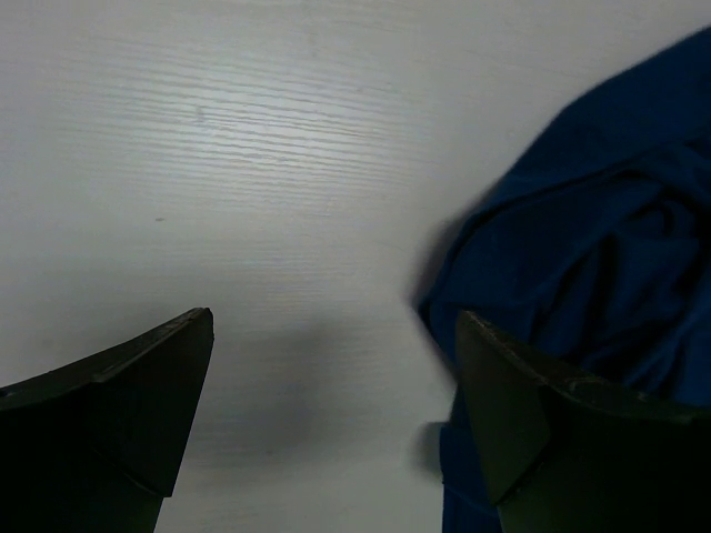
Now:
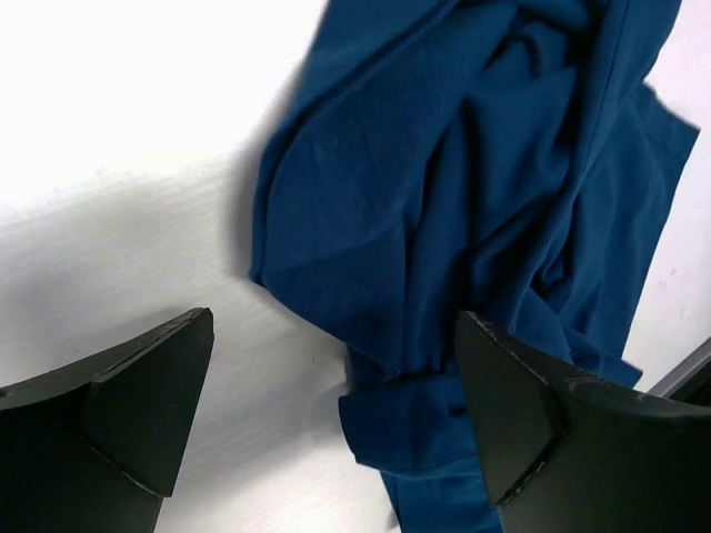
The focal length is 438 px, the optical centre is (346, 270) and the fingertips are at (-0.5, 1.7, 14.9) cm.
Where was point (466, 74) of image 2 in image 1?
[615, 218]
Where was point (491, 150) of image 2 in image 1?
[621, 275]
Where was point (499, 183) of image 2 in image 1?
[622, 302]
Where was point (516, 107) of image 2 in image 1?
[647, 251]
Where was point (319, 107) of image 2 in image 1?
[505, 207]
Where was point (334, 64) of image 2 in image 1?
[523, 184]
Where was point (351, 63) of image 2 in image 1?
[536, 187]
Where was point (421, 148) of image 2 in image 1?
[569, 256]
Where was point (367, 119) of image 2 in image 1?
[533, 226]
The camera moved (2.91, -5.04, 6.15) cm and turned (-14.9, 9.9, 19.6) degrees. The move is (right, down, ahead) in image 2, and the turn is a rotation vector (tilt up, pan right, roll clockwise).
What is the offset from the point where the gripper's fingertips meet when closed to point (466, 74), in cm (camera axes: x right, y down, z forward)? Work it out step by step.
Match in image 1: (615, 218)
Lens distortion: small
With the camera's turn undone = (615, 218) rotated by (14.9, -9.9, -19.6) degrees = (488, 30)
Shift in y = 30 − 74 = -44 px
Pixels from centre = 30 − 270 = -240 px
Depth = (focal length × move down − pixels from centre × move ahead) ÷ shift = (438 × (-5.04) − (-240) × 6.15) ÷ (-44) = (-2207.52 − (-1476)) ÷ (-44) = -731.52 ÷ (-44) = 16.6 cm
Right of the camera = (x − centre x) × depth ÷ focal length = (466 − 346) × 16.6 ÷ 438 = 4.5 cm
Down from the camera = (y − centre y) × depth ÷ focal length = (74 − 270) × 16.6 ÷ 438 = -7.4 cm
From the fingertips = (right, down, depth) − fingertips = (4.5, -7.4, 16.6) − (-0.5, 1.7, 14.9) = (5.0, -9.1, 1.7) cm
Between the fingers? no
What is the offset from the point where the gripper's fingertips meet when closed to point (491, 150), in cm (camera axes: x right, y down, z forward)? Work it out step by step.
Match in image 1: (621, 275)
Lens distortion: small
With the camera's turn undone = (621, 275) rotated by (14.9, -9.9, -19.6) degrees = (505, 87)
Shift in y = 87 − 150 = -63 px
Pixels from centre = 87 − 270 = -183 px
Depth = (focal length × move down − pixels from centre × move ahead) ÷ shift = (438 × (-5.04) − (-183) × 6.15) ÷ (-63) = (-2207.52 − (-1125.45)) ÷ (-63) = -1082.07 ÷ (-63) = 17.2 cm
Right of the camera = (x − centre x) × depth ÷ focal length = (491 − 346) × 17.2 ÷ 438 = 5.7 cm
Down from the camera = (y − centre y) × depth ÷ focal length = (150 − 270) × 17.2 ÷ 438 = -4.7 cm
From the fingertips = (right, down, depth) − fingertips = (5.7, -4.7, 17.2) − (-0.5, 1.7, 14.9) = (6.2, -6.4, 2.3) cm
Between the fingers? no
